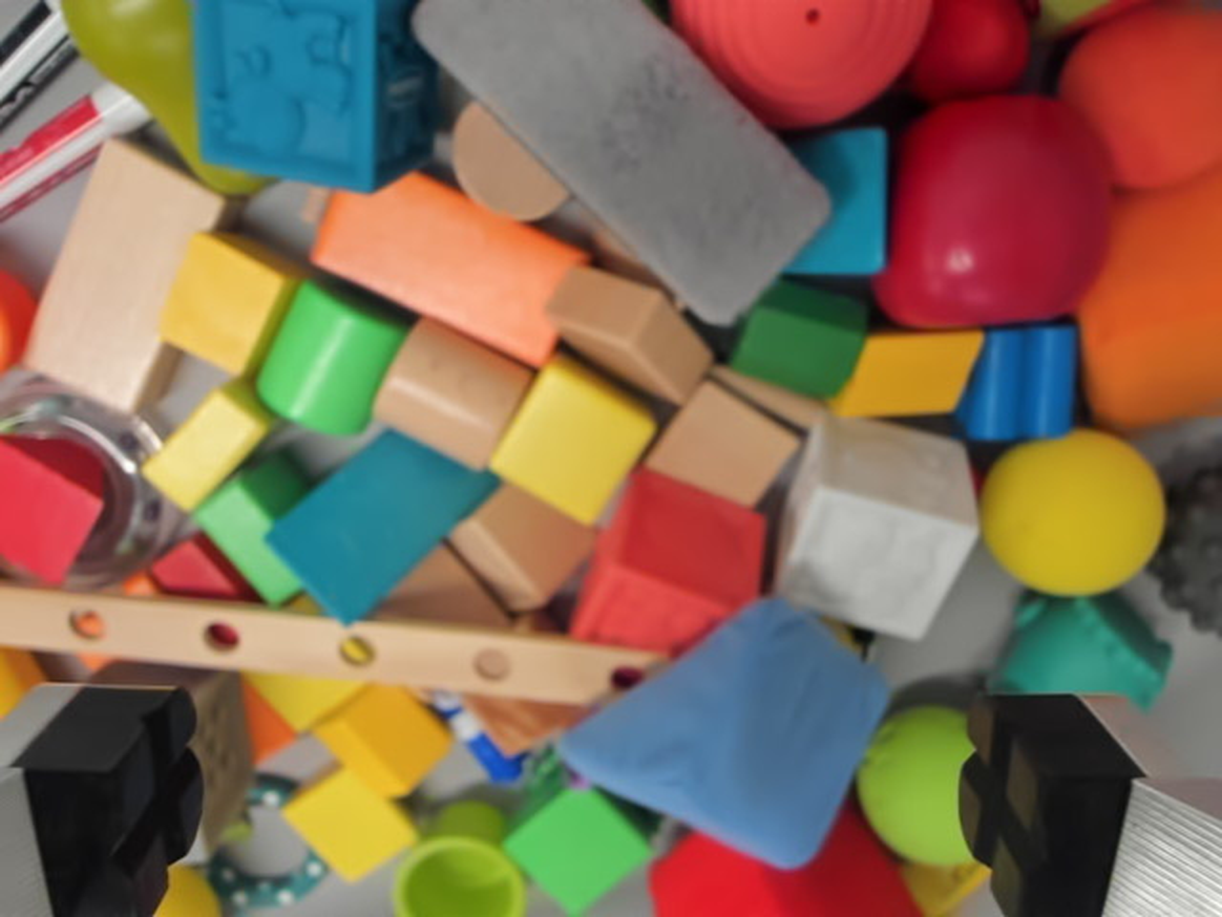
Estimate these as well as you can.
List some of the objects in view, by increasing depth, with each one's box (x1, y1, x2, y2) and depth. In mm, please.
1. blue textured cube: [191, 0, 439, 193], 282 mm
2. gray eraser block: [414, 0, 831, 325], 284 mm
3. green cylinder block: [63, 0, 267, 195], 302 mm
4. red plastic apple: [874, 96, 1109, 327], 304 mm
5. blue textured cube: [559, 598, 888, 869], 308 mm
6. blue textured cube: [787, 128, 888, 275], 313 mm
7. white cube: [775, 415, 980, 640], 329 mm
8. yellow ball: [981, 430, 1165, 596], 343 mm
9. red cube: [571, 468, 766, 651], 344 mm
10. green cylinder block: [258, 283, 409, 436], 344 mm
11. orange rectangular block: [311, 174, 588, 367], 348 mm
12. teal rectangular block: [195, 453, 311, 606], 350 mm
13. blue textured cube: [957, 325, 1079, 441], 352 mm
14. red cube: [0, 437, 105, 585], 352 mm
15. blue textured cube: [267, 432, 498, 623], 355 mm
16. orange rectangular block: [25, 141, 237, 413], 356 mm
17. wooden strip with holes: [0, 585, 663, 705], 362 mm
18. lime green cup: [393, 800, 525, 917], 424 mm

